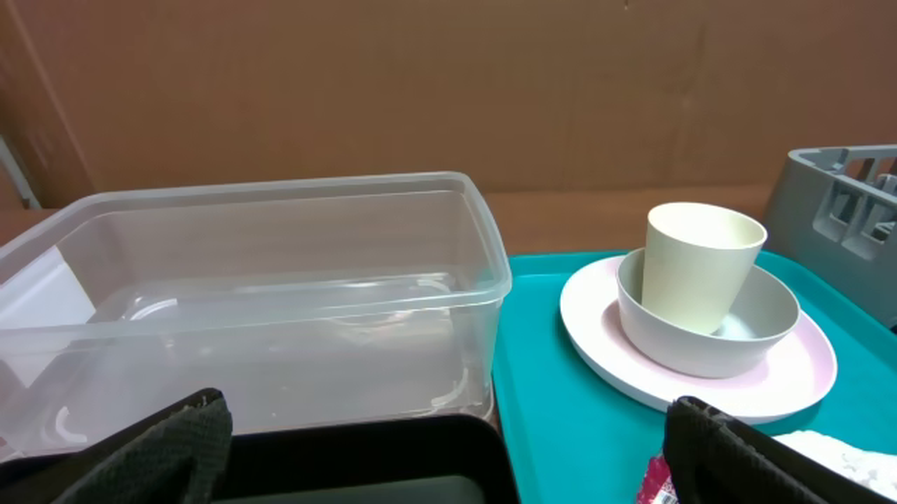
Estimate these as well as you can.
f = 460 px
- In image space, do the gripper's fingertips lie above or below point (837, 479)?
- Above.
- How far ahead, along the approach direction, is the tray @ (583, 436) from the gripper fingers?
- About 126 mm.
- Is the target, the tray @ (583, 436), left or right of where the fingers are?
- Right.
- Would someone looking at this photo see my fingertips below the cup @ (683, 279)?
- Yes.
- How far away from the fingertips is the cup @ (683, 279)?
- About 276 mm.
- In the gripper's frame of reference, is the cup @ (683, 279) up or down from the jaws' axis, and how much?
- Down: 84 mm.
